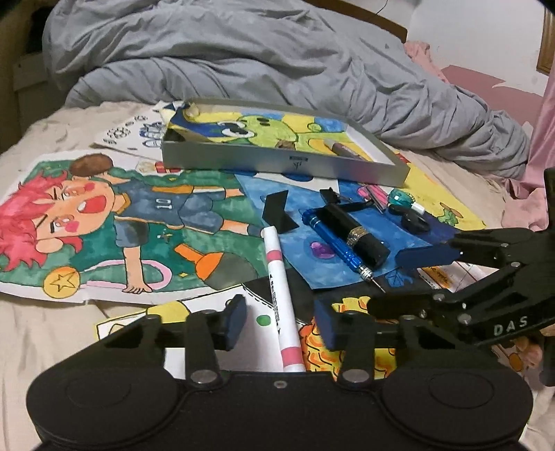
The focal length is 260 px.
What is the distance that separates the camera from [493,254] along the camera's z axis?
0.148m

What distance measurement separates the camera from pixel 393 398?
48 mm

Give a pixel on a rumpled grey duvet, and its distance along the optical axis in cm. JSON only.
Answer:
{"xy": [277, 62], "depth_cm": 48.0}

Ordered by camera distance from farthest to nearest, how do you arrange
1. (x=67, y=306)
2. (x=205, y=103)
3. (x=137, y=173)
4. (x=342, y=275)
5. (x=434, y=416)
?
(x=205, y=103)
(x=137, y=173)
(x=342, y=275)
(x=67, y=306)
(x=434, y=416)

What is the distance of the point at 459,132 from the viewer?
0.536m

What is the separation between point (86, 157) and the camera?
0.882 ft

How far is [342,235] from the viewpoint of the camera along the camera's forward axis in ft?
0.789

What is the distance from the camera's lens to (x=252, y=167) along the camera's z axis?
30.9 centimetres

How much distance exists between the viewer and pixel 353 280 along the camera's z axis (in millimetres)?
211

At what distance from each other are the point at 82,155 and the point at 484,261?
0.473m

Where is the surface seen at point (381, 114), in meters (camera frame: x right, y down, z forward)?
(0.233, -0.293, 0.524)

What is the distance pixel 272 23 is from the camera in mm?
463

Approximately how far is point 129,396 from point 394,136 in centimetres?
63.4

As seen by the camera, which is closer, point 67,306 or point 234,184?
point 67,306

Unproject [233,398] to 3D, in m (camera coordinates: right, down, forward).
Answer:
(-0.011, 0.037, 0.052)

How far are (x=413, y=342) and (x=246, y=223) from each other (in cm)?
19.1

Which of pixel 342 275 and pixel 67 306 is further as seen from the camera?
pixel 342 275

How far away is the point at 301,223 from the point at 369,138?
313mm
